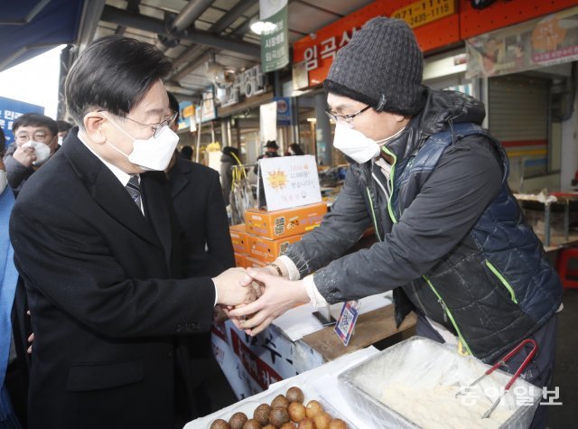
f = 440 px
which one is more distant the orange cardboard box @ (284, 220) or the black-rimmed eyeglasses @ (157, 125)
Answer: the orange cardboard box
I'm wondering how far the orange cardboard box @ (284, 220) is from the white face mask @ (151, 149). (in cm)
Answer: 76.7 cm
